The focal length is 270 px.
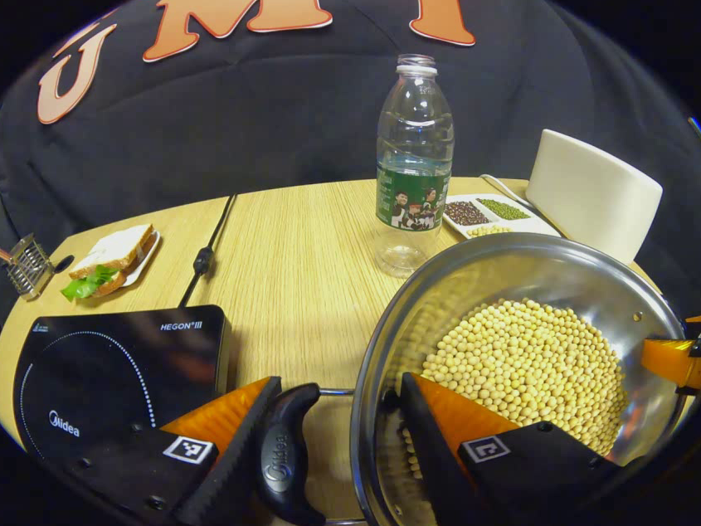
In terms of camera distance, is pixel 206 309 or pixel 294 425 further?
pixel 206 309

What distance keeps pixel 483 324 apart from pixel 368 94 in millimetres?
432

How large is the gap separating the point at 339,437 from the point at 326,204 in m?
0.34

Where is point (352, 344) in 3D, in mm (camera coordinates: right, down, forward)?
(2, 73, 199)

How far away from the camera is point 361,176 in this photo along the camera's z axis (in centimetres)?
49.2

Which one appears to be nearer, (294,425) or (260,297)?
(294,425)

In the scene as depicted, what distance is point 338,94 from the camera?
363mm

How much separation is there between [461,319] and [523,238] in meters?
0.09

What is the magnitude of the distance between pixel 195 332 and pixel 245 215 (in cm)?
26.9

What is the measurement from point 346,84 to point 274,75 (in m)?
0.12

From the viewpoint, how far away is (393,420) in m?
0.13

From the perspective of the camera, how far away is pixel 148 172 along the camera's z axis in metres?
0.39

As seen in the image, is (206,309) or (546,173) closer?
(206,309)

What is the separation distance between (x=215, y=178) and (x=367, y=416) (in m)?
0.51

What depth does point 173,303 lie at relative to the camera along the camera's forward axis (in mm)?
228

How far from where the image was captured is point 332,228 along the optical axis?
1.103 feet

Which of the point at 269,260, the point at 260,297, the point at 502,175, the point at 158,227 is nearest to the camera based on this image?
the point at 260,297

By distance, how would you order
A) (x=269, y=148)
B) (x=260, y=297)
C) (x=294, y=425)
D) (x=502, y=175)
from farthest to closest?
1. (x=502, y=175)
2. (x=269, y=148)
3. (x=260, y=297)
4. (x=294, y=425)

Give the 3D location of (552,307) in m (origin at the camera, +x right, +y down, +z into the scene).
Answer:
(0.182, 0.044, 0.183)

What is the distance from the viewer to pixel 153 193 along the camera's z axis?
42.7 centimetres

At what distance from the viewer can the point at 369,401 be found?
0.329 feet

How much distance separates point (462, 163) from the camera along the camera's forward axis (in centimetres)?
48.5

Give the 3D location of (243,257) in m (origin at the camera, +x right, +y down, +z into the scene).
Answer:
(-0.124, -0.007, 0.289)
